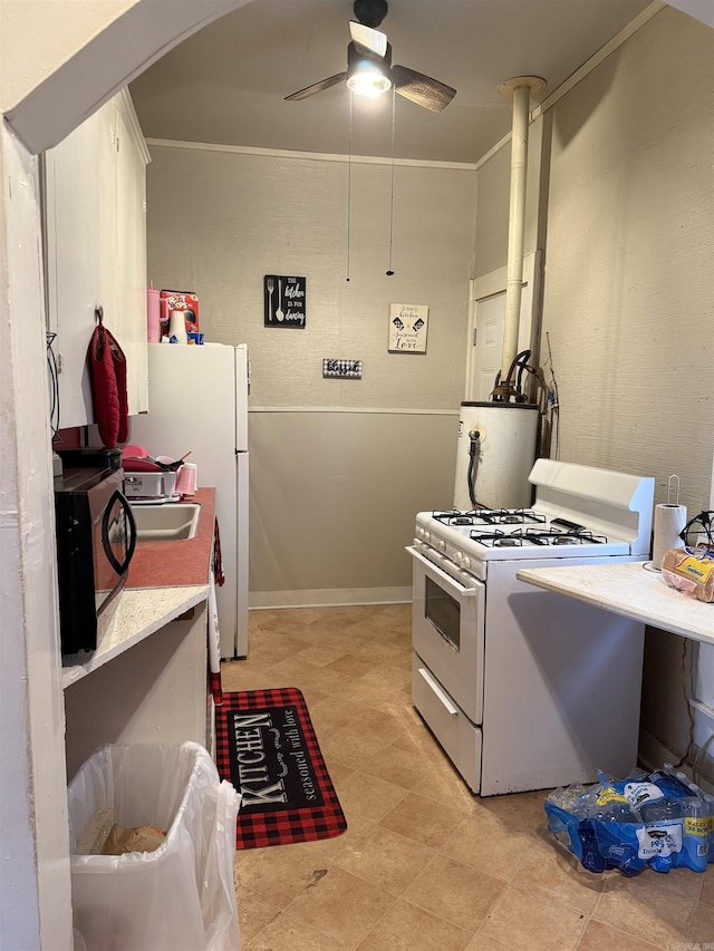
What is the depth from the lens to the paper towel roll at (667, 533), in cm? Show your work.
Edges: (663, 503), (659, 570)
Physical span across the line of sight ≈ 20.9 cm
Span in pixels = sqrt((663 - 659)^2 + (570 - 503)^2) = 67 px
Focal length ≈ 640 px
Distance = focal length * physical span / span in pixels = 640 * 20.9 / 67 = 199.6 cm
